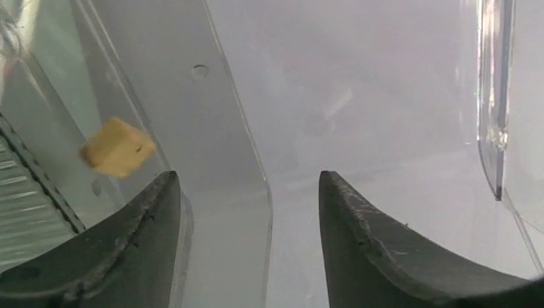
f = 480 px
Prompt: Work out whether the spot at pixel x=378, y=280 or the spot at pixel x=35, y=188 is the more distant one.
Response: The spot at pixel x=35, y=188

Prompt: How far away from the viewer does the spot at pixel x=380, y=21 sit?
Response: 29.9 centimetres

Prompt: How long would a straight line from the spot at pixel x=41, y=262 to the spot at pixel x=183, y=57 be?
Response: 23.4 centimetres

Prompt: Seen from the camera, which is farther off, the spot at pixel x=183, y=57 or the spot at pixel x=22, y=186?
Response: The spot at pixel x=183, y=57

